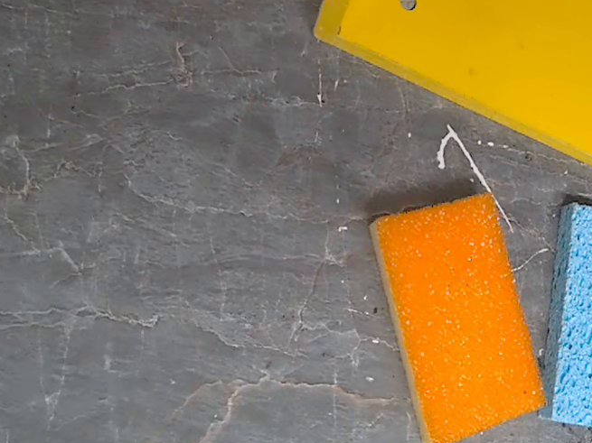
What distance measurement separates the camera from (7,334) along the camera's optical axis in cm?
30.6

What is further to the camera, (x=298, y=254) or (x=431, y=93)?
(x=431, y=93)

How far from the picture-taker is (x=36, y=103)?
32.6 cm

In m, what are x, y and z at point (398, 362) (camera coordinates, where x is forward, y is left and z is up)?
(0.320, -0.057, -0.071)

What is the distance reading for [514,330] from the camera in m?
0.309

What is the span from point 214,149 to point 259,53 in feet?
0.182

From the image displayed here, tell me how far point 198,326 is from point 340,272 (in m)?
0.075

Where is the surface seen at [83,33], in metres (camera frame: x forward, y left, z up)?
(0.334, 0.099, 0.086)

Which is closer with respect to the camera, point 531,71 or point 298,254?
point 298,254

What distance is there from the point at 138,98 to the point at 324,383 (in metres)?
0.164

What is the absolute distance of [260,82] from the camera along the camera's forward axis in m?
0.340

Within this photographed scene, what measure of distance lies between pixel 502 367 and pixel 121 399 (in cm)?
18.7

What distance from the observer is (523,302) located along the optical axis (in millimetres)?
333

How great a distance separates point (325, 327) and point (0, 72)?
7.53 inches

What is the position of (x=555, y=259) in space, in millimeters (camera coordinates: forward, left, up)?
(340, -156, -21)

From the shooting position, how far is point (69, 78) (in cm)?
32.9

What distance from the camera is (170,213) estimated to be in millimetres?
323

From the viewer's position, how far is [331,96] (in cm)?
34.3

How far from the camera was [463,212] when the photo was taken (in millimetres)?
318

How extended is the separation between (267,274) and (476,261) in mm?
110
